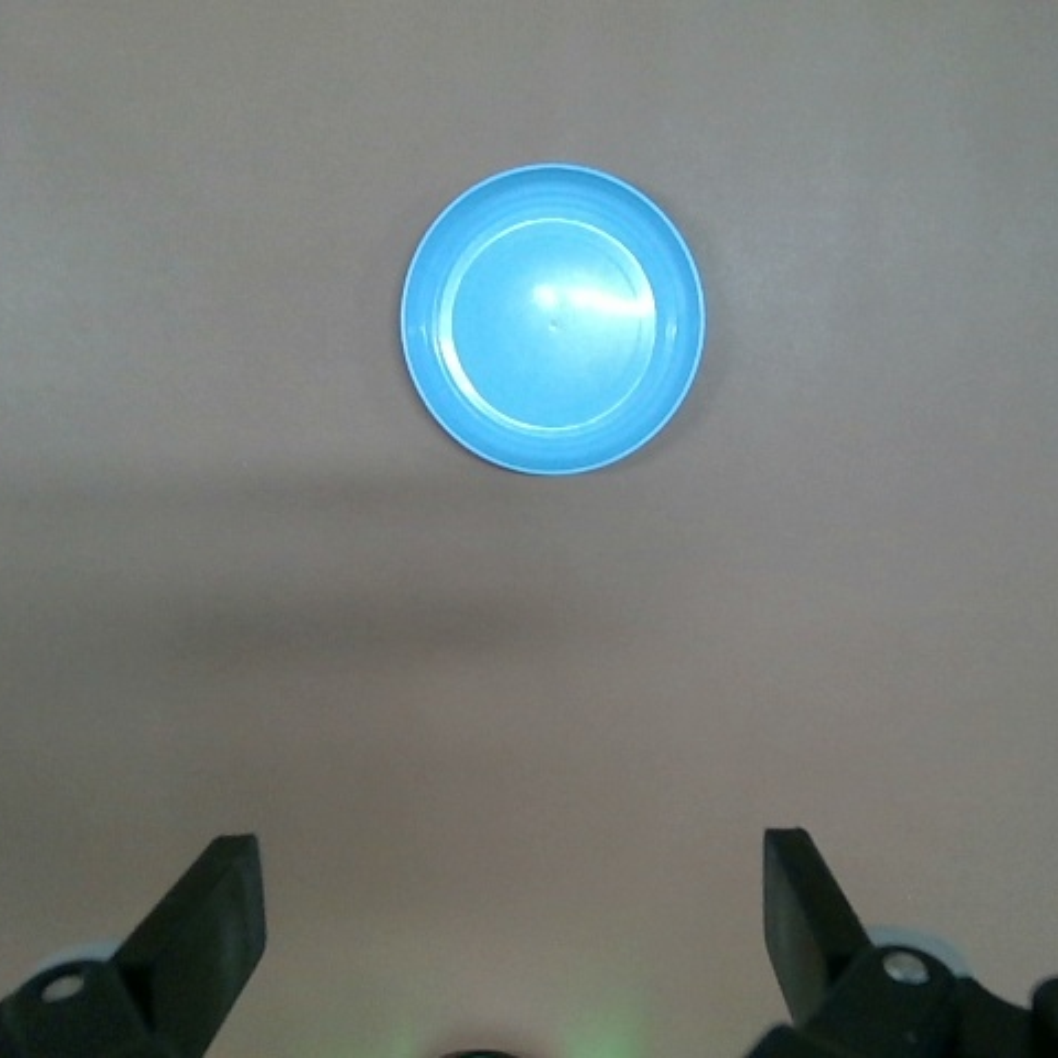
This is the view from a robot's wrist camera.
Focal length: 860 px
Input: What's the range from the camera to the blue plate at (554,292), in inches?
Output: ~22.4 in
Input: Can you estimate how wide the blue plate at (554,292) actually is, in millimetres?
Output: ~197 mm
